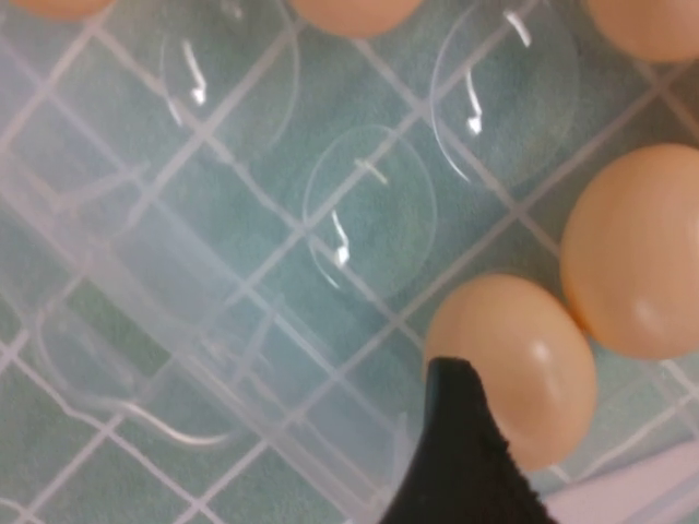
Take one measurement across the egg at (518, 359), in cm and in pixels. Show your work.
True size ≈ 4.7 cm
Endpoints: (457, 289), (584, 435)
Apparent size = √((584 - 457)² + (435 - 289)²) = 194 px
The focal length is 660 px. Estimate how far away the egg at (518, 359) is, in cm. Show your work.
Distance from the camera = focal length · true size / apparent size = 660 · 4.7 / 194 = 16.0 cm
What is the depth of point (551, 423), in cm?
15.8
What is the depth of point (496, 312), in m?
0.160
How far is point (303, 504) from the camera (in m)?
0.223
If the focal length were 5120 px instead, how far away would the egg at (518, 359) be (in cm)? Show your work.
Distance from the camera = focal length · true size / apparent size = 5120 · 4.7 / 194 = 124.0 cm
